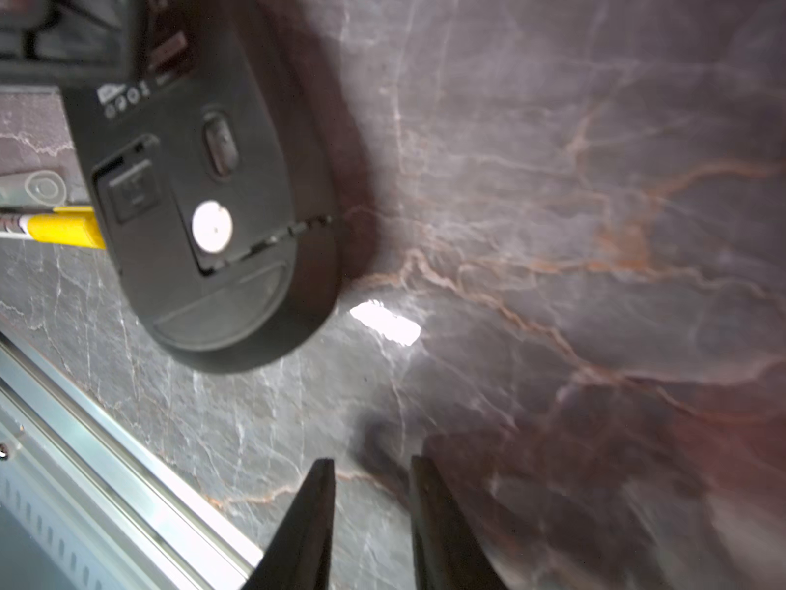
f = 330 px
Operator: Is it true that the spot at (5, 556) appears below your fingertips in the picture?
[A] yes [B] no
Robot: A
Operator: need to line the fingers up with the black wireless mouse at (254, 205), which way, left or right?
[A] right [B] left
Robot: B
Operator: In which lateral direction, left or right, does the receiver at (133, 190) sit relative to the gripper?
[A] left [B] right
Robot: A
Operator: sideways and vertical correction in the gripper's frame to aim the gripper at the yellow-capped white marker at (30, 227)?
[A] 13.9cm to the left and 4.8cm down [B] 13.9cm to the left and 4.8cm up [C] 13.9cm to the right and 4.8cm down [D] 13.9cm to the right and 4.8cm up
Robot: B
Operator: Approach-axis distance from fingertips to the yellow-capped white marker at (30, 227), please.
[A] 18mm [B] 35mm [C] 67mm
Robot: C
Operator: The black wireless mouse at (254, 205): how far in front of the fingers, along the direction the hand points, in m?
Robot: 0.007m
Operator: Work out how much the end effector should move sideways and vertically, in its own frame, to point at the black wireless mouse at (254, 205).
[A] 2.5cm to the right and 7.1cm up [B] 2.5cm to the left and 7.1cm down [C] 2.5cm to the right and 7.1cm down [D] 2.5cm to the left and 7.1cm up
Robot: D
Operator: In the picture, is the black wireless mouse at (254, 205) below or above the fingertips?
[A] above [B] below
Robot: A
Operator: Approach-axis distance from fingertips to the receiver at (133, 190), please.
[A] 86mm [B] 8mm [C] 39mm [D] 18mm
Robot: D
